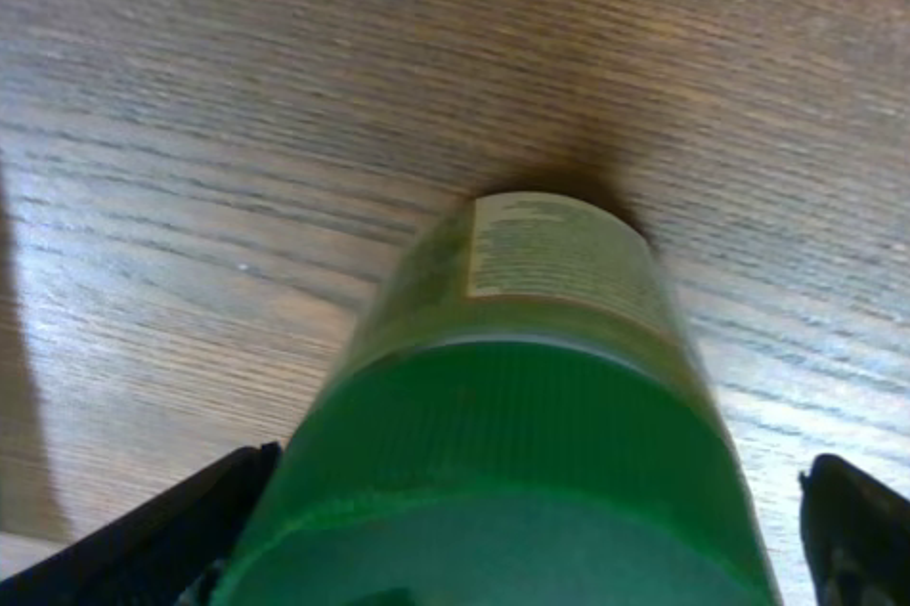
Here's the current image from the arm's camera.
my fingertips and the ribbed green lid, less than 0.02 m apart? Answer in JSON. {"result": false}
